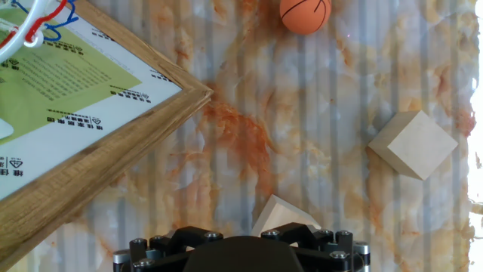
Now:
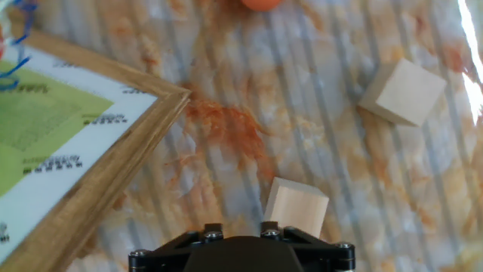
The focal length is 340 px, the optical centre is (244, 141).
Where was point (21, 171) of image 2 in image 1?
[45, 118]
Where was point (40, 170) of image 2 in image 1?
[63, 122]
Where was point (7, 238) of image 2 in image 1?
[20, 173]
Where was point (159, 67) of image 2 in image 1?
[189, 62]
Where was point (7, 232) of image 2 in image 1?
[21, 168]
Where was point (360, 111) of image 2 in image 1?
[368, 152]
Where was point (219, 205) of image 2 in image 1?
[212, 208]
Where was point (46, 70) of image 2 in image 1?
[85, 35]
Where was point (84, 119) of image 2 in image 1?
[111, 88]
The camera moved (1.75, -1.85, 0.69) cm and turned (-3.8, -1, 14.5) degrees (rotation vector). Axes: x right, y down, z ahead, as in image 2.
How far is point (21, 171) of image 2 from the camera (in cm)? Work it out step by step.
In image 1: (45, 118)
Lens distortion: small
Corrected for the turn = (45, 118) rotated by (3.8, 1, -14.5) degrees = (50, 145)
Disparity in x = 50 − 21 = 29 px
Pixels from centre = 50 − 244 = -194 px
Depth = (focal length × move right − pixels from centre × move ahead) / disparity = (340 × 1.75 − (-194) × 0.69) / 29 = (595 − (-133.86)) / 29 = 728.86 / 29 = 25.1 cm
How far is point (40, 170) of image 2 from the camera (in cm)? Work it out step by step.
In image 1: (63, 122)
Lens distortion: small
Corrected for the turn = (63, 122) rotated by (3.8, 1, -14.5) degrees = (68, 145)
Disparity in x = 68 − 40 = 28 px
Pixels from centre = 68 − 244 = -176 px
Depth = (focal length × move right − pixels from centre × move ahead) / disparity = (340 × 1.75 − (-176) × 0.69) / 28 = (595 − (-121.44)) / 28 = 716.44 / 28 = 25.6 cm
